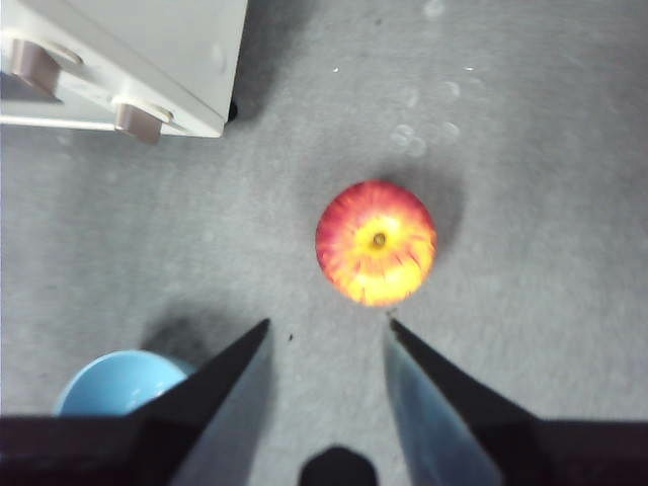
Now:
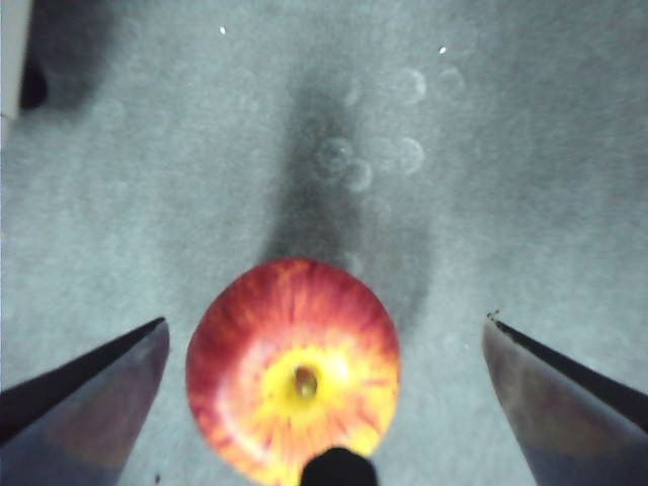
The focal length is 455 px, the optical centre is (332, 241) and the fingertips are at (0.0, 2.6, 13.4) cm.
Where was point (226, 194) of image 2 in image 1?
[336, 163]
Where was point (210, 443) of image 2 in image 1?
[327, 271]
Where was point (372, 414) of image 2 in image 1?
[415, 254]
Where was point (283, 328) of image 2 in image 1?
[367, 206]
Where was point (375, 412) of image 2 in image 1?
[417, 254]
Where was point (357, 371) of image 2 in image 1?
[407, 229]
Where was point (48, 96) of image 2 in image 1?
[238, 114]
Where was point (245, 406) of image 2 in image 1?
[347, 246]
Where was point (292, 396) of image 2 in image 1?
[371, 246]
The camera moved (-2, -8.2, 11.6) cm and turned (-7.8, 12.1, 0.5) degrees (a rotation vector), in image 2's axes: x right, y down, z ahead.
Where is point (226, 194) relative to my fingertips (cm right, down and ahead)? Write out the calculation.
Same point in image 1: (336, 163)
Lens distortion: small
Corrected for the turn = (336, 163) rotated by (7.8, -12.1, -0.5) degrees = (236, 95)
Parallax in y = 95 − 194 = -99 px
Pixels from centre = 95 − 241 = -146 px
Depth = (focal length × move down − pixels from centre × move ahead) / parallax = (455 × (-8.2) − (-146) × 11.6) / (-99) = (-3731 − (-1693.6)) / (-99) = -2037.4 / (-99) = 20.6 cm
Right of the camera = (x − centre x) × depth / focal length = (226 − 332) × 20.6 / 455 = -4.8 cm
Down from the camera = (y − centre y) × depth / focal length = (194 − 241) × 20.6 / 455 = -2.1 cm
Offset = (right, down, depth) − fingertips = (-4.8, -2.1, 20.6) − (0.0, 2.6, 13.4) = (-4.8, -4.7, 7.2) cm
Between the fingers? no
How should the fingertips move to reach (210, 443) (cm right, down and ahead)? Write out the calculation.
Same point in image 1: (327, 271)
Lens distortion: small
Corrected for the turn = (327, 271) rotated by (7.8, -12.1, -0.5) degrees = (229, 209)
Parallax in y = 209 − 443 = -234 px
Pixels from centre = 209 − 241 = -32 px
Depth = (focal length × move down − pixels from centre × move ahead) / parallax = (455 × (-8.2) − (-32) × 11.6) / (-234) = (-3731 − (-371.2)) / (-234) = -3359.8 / (-234) = 14.4 cm
Right of the camera = (x − centre x) × depth / focal length = (210 − 332) × 14.4 / 455 = -3.9 cm
Down from the camera = (y − centre y) × depth / focal length = (443 − 241) × 14.4 / 455 = 6.4 cm
Offset = (right, down, depth) − fingertips = (-3.9, 6.4, 14.4) − (0.0, 2.6, 13.4) = (-3.9, 3.8, 1.0) cm
Between the fingers? no
